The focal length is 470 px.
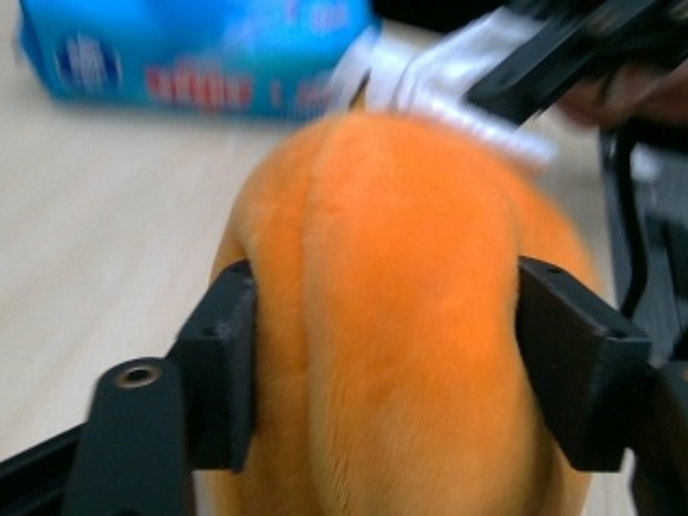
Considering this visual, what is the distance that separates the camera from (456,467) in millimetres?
73

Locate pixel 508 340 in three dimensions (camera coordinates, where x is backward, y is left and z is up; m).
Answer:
(-0.082, -0.029, -0.015)

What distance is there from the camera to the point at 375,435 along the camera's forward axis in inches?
2.89

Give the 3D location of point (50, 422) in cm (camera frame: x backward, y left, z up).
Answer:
(-16.4, 10.3, -5.8)

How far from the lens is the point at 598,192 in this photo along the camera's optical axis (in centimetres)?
29.5

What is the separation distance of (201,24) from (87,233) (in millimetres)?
128

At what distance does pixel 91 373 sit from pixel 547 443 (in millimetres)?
164

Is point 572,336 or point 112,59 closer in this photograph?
point 572,336

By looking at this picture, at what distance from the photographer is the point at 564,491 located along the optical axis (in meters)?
0.083

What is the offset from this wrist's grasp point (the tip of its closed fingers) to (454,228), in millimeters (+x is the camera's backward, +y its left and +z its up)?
(28, -10, 13)

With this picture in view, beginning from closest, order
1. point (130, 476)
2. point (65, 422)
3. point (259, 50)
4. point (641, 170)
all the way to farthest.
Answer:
point (130, 476), point (65, 422), point (259, 50), point (641, 170)

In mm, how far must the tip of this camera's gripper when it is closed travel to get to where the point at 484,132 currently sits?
54

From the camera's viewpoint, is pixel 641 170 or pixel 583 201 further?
pixel 641 170

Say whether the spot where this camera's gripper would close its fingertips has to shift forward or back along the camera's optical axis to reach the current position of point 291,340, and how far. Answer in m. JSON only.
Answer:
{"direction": "back", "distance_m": 0.033}

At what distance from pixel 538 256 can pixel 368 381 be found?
4.9 centimetres

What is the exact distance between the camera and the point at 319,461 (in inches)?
2.98

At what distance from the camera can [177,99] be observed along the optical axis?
0.278m

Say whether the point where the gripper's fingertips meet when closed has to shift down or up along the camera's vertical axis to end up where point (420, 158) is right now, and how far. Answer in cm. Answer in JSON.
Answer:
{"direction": "up", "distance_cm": 2.7}

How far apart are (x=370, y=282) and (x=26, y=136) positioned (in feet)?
0.895

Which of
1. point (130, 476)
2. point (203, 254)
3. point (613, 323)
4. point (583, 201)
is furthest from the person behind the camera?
point (583, 201)

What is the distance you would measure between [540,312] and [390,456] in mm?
37

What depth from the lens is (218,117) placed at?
0.976ft

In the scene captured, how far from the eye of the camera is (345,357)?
7.6cm

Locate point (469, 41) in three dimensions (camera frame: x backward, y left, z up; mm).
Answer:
(-135, -37, 63)

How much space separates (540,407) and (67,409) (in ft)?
0.530

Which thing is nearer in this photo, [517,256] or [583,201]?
[517,256]

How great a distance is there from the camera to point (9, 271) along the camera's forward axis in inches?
8.01
